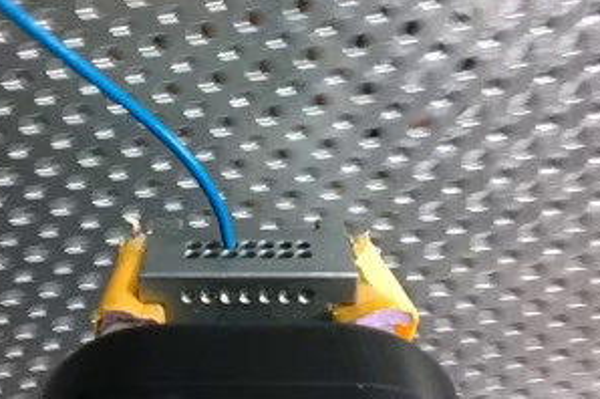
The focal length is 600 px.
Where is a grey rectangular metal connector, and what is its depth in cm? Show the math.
Location: (274, 281)
Endpoints: (142, 270), (357, 275)
Span in the image = √((357 − 142)² + (275 − 270)²) = 215 px
Physical span ≈ 4.0 cm
Distance from the camera = focal length × physical span / span in the image = 600 × 4.0 / 215 = 11.2 cm
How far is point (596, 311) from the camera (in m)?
0.28
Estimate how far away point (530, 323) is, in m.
0.29
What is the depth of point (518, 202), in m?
0.27
